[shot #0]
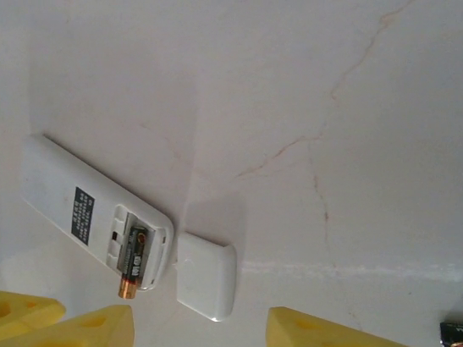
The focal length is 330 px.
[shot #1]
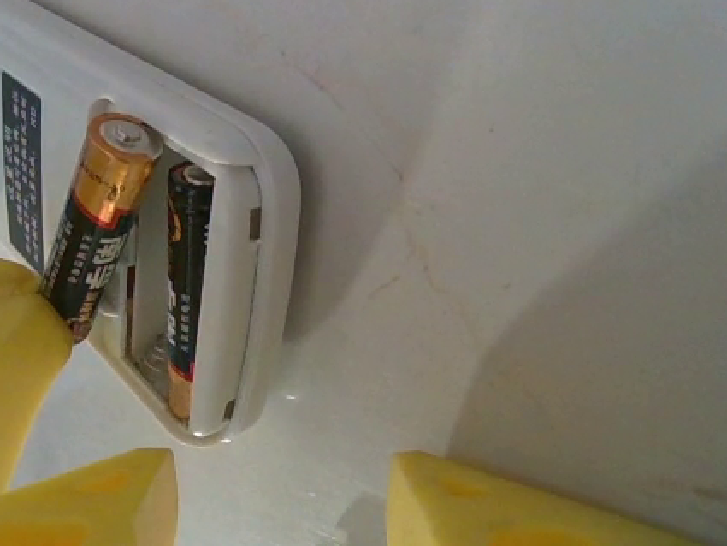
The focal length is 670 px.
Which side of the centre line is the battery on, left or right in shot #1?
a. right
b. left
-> b
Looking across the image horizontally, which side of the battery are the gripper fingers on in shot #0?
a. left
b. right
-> b
